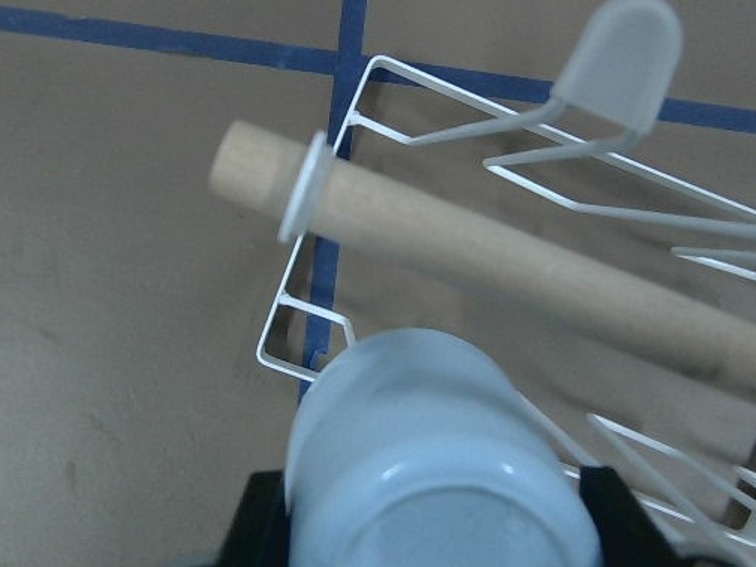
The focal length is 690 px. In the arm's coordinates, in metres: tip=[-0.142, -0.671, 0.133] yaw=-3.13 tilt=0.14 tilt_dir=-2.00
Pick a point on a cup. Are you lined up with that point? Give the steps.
Cup: pixel (428, 467)
Where the gripper would land: (431, 507)
Gap right in the picture ≈ -0.004 m
Gap up in the picture ≈ 0.017 m
Picture right, in the arm's axes = (cos(yaw), sin(yaw)) = (cos(-3.13), sin(-3.13)) = (-1.000, -0.012)
Picture up, in the arm's axes = (-sin(yaw), cos(yaw)) = (0.012, -1.000)
Move = gap right * picture right + gap up * picture up = -0.004 * (-1.000, -0.012) + 0.017 * (0.012, -1.000) = (0.004, -0.017) m
Target = tip + move = (-0.142, -0.671) + (0.004, -0.017) = (-0.138, -0.688) m
Length of the move = sqrt(0.004^2 + (-0.017)^2) = 0.017 m
Lined up (within 0.02 m)? 0.017 < 0.02, so yes
